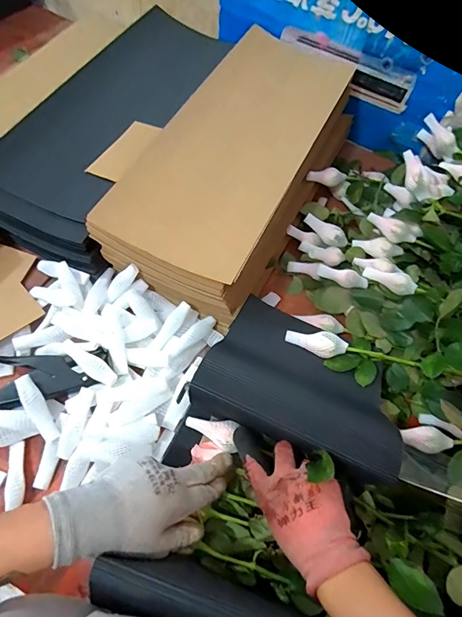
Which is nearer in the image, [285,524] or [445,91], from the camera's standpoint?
[285,524]

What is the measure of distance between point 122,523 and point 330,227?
0.525 m

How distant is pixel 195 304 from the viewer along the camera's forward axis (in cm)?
57.6

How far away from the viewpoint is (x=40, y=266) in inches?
23.38

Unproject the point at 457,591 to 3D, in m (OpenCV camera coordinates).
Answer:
(0.214, 0.267, 0.358)

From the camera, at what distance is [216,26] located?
826 millimetres

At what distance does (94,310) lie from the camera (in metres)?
0.550

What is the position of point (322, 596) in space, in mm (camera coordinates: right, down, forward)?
(79, 250, 329)

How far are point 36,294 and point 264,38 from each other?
640mm

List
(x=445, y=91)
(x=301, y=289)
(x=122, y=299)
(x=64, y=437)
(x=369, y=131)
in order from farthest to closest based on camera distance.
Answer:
(x=369, y=131) → (x=445, y=91) → (x=301, y=289) → (x=122, y=299) → (x=64, y=437)

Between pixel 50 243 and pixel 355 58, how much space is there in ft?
2.155

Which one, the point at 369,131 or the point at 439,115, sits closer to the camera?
the point at 439,115

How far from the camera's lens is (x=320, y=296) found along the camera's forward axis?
0.611m

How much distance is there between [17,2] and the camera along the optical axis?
0.986 m

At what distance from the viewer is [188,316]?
56.0 centimetres

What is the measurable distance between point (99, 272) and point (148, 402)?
0.220m

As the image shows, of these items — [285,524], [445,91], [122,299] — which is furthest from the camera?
[445,91]

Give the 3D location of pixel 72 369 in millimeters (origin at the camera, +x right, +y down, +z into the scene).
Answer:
(-215, 83, 516)

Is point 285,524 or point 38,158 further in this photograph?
point 38,158

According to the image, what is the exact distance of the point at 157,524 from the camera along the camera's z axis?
0.332 m

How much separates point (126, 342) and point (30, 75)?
67.3 centimetres

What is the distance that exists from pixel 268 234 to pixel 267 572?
424 millimetres

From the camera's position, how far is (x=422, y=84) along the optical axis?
71.3 cm
